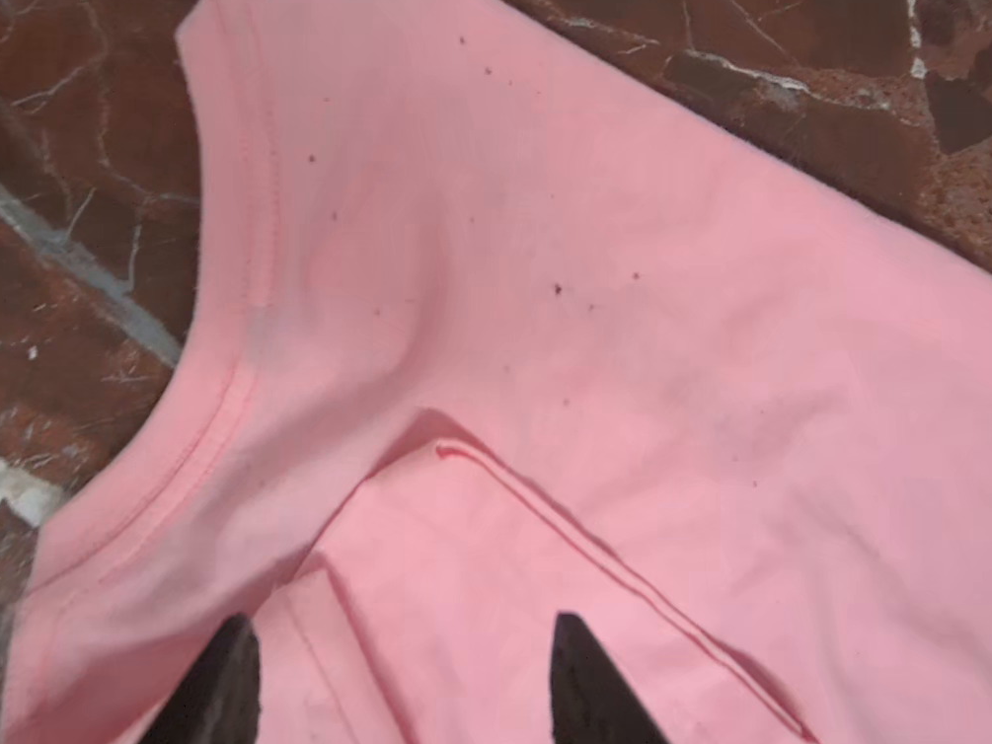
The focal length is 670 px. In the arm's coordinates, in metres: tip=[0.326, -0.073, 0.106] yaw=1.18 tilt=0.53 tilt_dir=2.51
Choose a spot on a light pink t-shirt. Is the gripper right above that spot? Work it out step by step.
Light pink t-shirt: pixel (572, 367)
Where the gripper would land: (347, 482)
Error right in the picture ≈ 0.068 m
Error up in the picture ≈ 0.029 m
Picture right, in the arm's axes = (cos(yaw), sin(yaw)) = (cos(1.18), sin(1.18)) = (0.381, 0.925)
Picture up, in the arm's axes = (-sin(yaw), cos(yaw)) = (-0.925, 0.381)
Move = error right × picture right + error up × picture up = 0.068 × (0.381, 0.925) + 0.029 × (-0.925, 0.381) = (-0.001, 0.074) m
Goal = tip + move = (0.326, -0.073) + (-0.001, 0.074) = (0.325, 0.001) m
Distance to move = √((-0.001)² + 0.074²) = 0.074 m
Lined up (within 0.02 m)? 0.074 ≥ 0.02, so no
